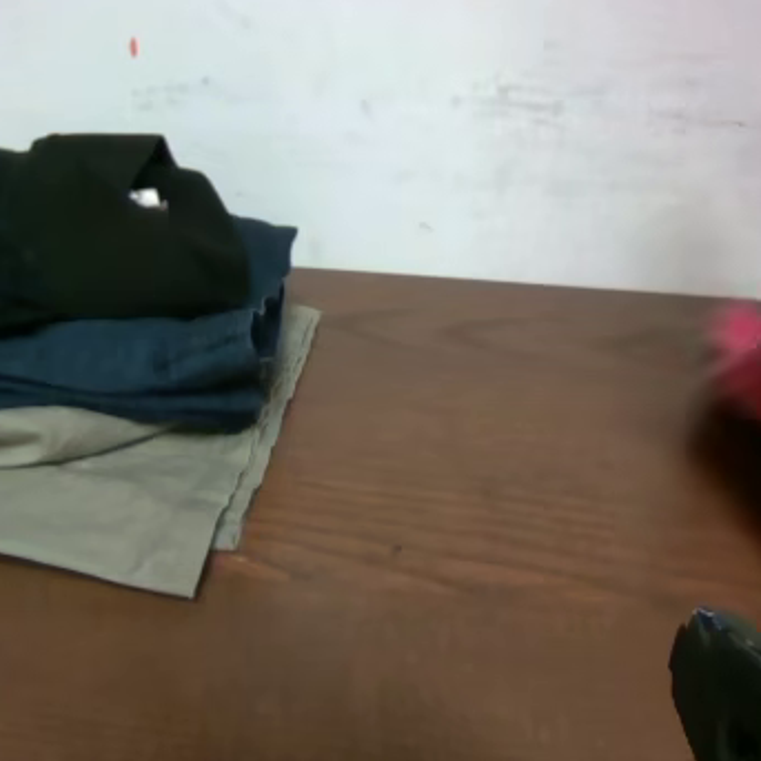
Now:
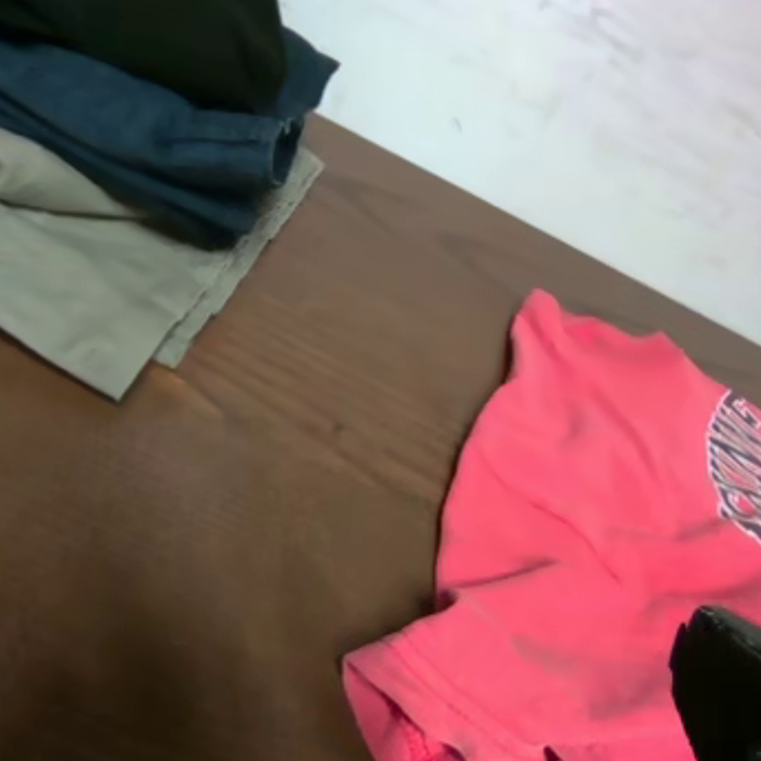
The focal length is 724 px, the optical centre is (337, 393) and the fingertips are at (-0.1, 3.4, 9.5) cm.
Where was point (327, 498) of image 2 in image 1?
[403, 618]
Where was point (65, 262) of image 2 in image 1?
[115, 494]
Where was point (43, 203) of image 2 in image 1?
[84, 451]
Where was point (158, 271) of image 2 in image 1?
[196, 469]
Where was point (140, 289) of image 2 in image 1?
[185, 492]
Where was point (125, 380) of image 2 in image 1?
[193, 576]
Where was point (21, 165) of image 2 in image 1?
[56, 429]
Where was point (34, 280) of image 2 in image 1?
[93, 520]
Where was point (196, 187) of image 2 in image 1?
[201, 389]
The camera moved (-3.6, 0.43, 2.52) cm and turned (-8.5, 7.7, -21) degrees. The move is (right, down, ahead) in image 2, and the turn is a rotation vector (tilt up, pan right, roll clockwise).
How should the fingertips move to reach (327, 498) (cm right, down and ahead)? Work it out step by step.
Same point in image 1: (403, 618)
Lens distortion: small
With the camera's turn undone = (403, 618) rotated by (8.5, -7.7, 21) degrees = (244, 498)
Disparity in x = 244 - 327 = -83 px
Pixels from centre = 244 - 337 = -93 px
Depth = (focal length * move right - pixels from centre * move ahead) / disparity = (724 * (-3.6) - (-93) * 2.52) / (-83) = (-2606.4 - (-234.36)) / (-83) = -2372.04 / (-83) = 28.6 cm
Right of the camera = (x - centre x) * depth / focal length = (327 - 337) * 28.6 / 724 = -0.4 cm
Down from the camera = (y - centre y) * depth / focal length = (498 - 393) * 28.6 / 724 = 4.1 cm
Offset = (right, down, depth) - fingertips = (-0.4, 4.1, 28.6) - (-0.1, 3.4, 9.5) = (-0.3, 0.7, 19.1) cm
Between the fingers? no
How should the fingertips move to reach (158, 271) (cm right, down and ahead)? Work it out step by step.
Same point in image 1: (196, 469)
Lens distortion: small
With the camera's turn undone = (196, 469) rotated by (8.5, -7.7, 21) degrees = (95, 289)
Disparity in x = 95 - 158 = -63 px
Pixels from centre = 95 - 337 = -242 px
Depth = (focal length * move right - pixels from centre * move ahead) / disparity = (724 * (-3.6) - (-242) * 2.52) / (-63) = (-2606.4 - (-609.84)) / (-63) = -1996.56 / (-63) = 31.7 cm
Right of the camera = (x - centre x) * depth / focal length = (158 - 337) * 31.7 / 724 = -7.8 cm
Down from the camera = (y - centre y) * depth / focal length = (271 - 393) * 31.7 / 724 = -5.3 cm
Offset = (right, down, depth) - fingertips = (-7.8, -5.3, 31.7) - (-0.1, 3.4, 9.5) = (-7.7, -8.7, 22.2) cm
Between the fingers? no
